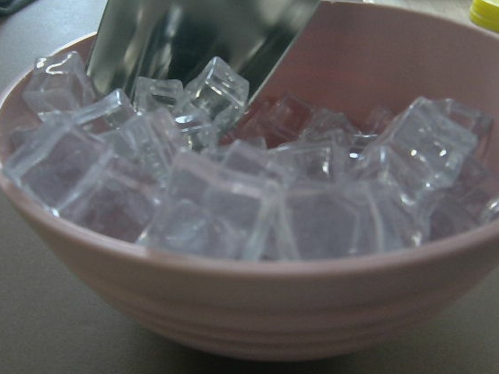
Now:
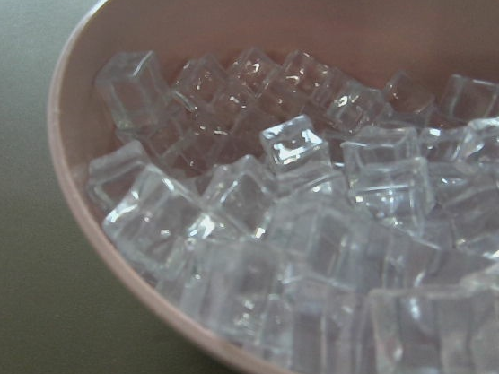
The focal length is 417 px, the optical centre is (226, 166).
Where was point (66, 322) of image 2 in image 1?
[5, 294]
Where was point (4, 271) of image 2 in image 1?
out of view
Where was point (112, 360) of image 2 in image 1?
[33, 331]
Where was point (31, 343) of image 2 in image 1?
out of view
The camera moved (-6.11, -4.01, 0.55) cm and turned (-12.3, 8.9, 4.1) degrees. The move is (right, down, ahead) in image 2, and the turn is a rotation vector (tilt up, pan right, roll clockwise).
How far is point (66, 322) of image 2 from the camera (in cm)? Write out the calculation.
Same point in image 1: (5, 294)
Lens distortion: small
Without the rotation = (5, 294) rotated by (12.3, -8.9, -4.1) degrees = (-65, 227)
Disparity in x = -65 - 66 = -131 px
Pixels from centre = -65 - 226 = -291 px
Depth = (focal length * move right - pixels from centre * move ahead) / disparity = (417 * (-6.11) - (-291) * 0.55) / (-131) = (-2547.87 - (-160.05)) / (-131) = -2387.82 / (-131) = 18.2 cm
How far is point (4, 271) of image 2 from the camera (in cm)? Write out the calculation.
Same point in image 1: out of view, so can't triangulate
Estimated depth: about 19.2 cm
